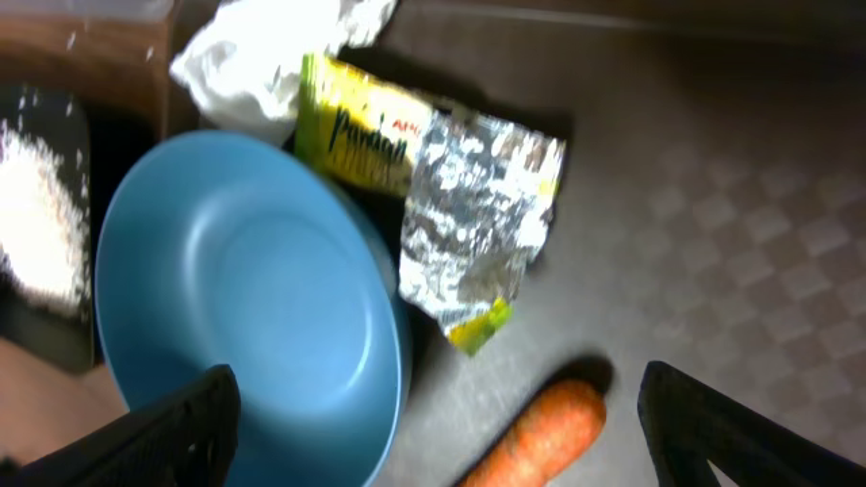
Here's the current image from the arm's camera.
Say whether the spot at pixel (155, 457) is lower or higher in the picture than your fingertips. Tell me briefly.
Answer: In the picture, the spot at pixel (155, 457) appears lower than the fingertips.
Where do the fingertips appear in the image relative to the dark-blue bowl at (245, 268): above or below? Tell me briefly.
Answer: The fingertips appear below the dark-blue bowl at (245, 268) in the image.
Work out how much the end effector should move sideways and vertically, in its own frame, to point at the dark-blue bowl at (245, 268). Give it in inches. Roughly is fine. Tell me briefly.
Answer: The gripper should go 5 in left and 2 in down.
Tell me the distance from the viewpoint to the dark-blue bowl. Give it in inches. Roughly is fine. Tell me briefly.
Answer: Depth: 11 in.
